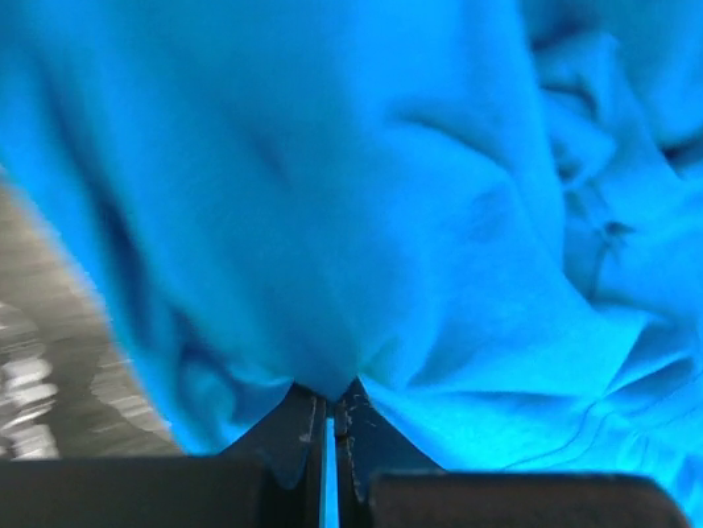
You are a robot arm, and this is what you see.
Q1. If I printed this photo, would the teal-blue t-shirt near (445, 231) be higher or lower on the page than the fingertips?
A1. higher

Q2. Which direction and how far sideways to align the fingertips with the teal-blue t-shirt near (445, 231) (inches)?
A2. right: 1 inch

